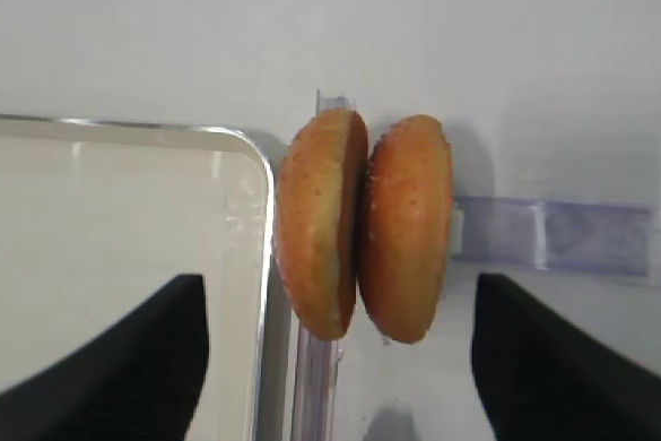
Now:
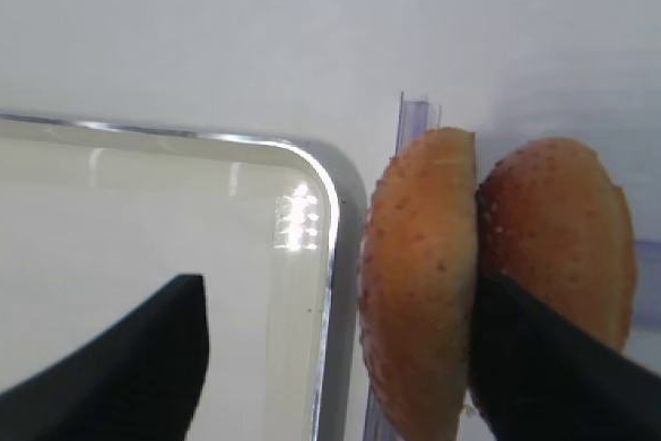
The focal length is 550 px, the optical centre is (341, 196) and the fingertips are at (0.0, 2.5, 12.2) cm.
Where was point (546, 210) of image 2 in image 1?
[398, 160]
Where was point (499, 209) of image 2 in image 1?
[374, 164]
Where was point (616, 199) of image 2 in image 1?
[444, 151]
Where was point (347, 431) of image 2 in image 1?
[287, 365]
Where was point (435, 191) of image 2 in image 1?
[319, 146]
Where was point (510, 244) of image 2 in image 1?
[378, 187]
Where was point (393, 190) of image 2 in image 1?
[294, 148]
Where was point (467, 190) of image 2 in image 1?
[341, 145]
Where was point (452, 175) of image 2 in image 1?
[331, 136]
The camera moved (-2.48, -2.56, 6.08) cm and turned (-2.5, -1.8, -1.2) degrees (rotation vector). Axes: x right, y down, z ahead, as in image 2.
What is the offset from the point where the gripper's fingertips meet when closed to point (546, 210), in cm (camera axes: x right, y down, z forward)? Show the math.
Match in image 1: (398, 160)
Lens distortion: small
Corrected for the turn = (398, 160) rotated by (2.5, 1.8, 1.2) degrees = (417, 137)
Shift in x = 417 - 546 = -129 px
Pixels from centre = 417 - 341 = 76 px
Depth = (focal length × move right - pixels from centre × move ahead) / shift = (550 × (-2.48) - 76 × 6.08) / (-129) = (-1364 - 462.08) / (-129) = -1826.08 / (-129) = 14.2 cm
Right of the camera = (x - centre x) × depth / focal length = (546 - 341) × 14.2 / 550 = 5.3 cm
Down from the camera = (y - centre y) × depth / focal length = (210 - 196) × 14.2 / 550 = 0.4 cm
From the fingertips = (right, down, depth) - fingertips = (5.3, 0.4, 14.2) - (0.0, 2.5, 12.2) = (5.3, -2.1, 2.0) cm
Between the fingers? no
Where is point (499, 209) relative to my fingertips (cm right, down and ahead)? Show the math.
Match in image 1: (374, 164)
Lens distortion: small
Corrected for the turn = (374, 164) rotated by (2.5, 1.8, 1.2) degrees = (392, 141)
Shift in x = 392 - 499 = -107 px
Pixels from centre = 392 - 341 = 51 px
Depth = (focal length × move right - pixels from centre × move ahead) / shift = (550 × (-2.48) - 51 × 6.08) / (-107) = (-1364 - 310.08) / (-107) = -1674.08 / (-107) = 15.6 cm
Right of the camera = (x - centre x) × depth / focal length = (499 - 341) × 15.6 / 550 = 4.5 cm
Down from the camera = (y - centre y) × depth / focal length = (209 - 196) × 15.6 / 550 = 0.4 cm
From the fingertips = (right, down, depth) - fingertips = (4.5, 0.4, 15.6) - (0.0, 2.5, 12.2) = (4.5, -2.1, 3.4) cm
Between the fingers? no
